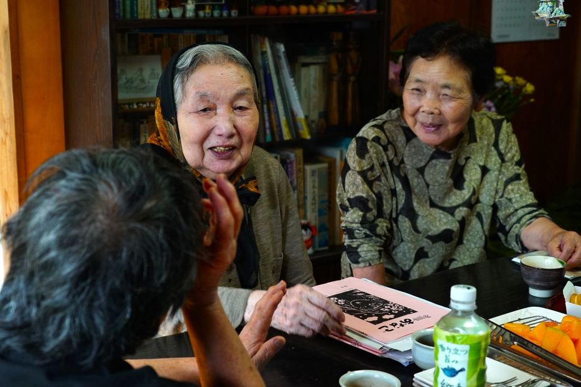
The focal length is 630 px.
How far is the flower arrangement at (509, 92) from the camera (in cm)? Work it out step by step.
Edge pixels: (493, 85), (533, 101)
Physical size ~ 22.6 cm
Apparent size = sqrt((533 - 493)**2 + (101 - 85)**2) = 43 px
Depth = focal length * physical size / apparent size = 630 * 22.6 / 43 = 331.1 cm
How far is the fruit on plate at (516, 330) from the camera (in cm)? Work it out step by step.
Edge pixels: (504, 323), (528, 334)
Physical size ~ 5.2 cm
Apparent size = sqrt((528 - 504)**2 + (334 - 323)**2) = 26 px
Depth = focal length * physical size / apparent size = 630 * 5.2 / 26 = 126.0 cm
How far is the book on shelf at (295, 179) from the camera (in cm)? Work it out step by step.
Edge pixels: (275, 150), (304, 218)
Physical size ~ 33.7 cm
Apparent size = sqrt((304 - 275)**2 + (218 - 150)**2) = 74 px
Depth = focal length * physical size / apparent size = 630 * 33.7 / 74 = 286.9 cm
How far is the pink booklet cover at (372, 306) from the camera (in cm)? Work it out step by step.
Edge pixels: (313, 287), (426, 327)
Physical size ~ 26.4 cm
Apparent size = sqrt((426 - 313)**2 + (327 - 287)**2) = 120 px
Depth = focal length * physical size / apparent size = 630 * 26.4 / 120 = 138.6 cm
